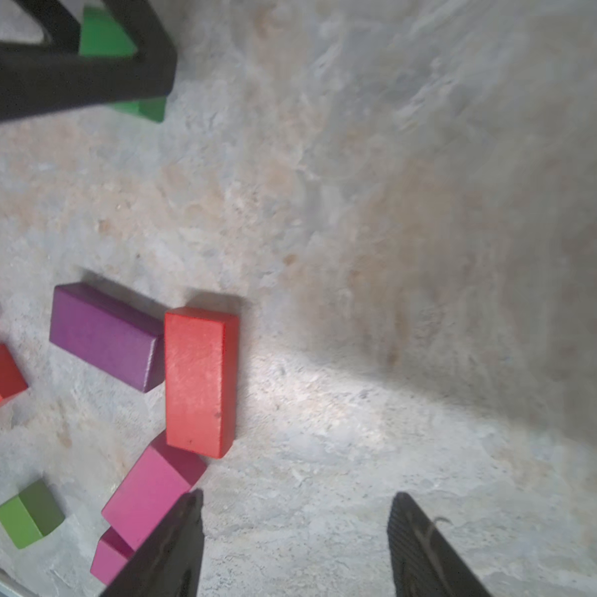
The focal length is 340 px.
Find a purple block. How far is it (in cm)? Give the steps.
Position in the image: (103, 330)
Edges: (52, 306), (163, 362)
Apparent span = √((163 − 52)² + (362 − 306)²) = 124 px
Real span ≈ 6.2 cm
Depth = focal length × real span / apparent span = 340 × 6.2 / 124 = 17.0 cm
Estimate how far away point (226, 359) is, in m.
0.143
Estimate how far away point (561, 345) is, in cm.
11.6
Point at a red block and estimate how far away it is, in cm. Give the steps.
Position in the image: (202, 332)
Edges: (196, 453), (202, 309)
Apparent span = √((202 − 196)² + (453 − 309)²) = 144 px
Real span ≈ 6.3 cm
Depth = focal length × real span / apparent span = 340 × 6.3 / 144 = 14.9 cm
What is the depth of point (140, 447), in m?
0.185
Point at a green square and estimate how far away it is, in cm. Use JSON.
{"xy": [106, 40], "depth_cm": 12.6}
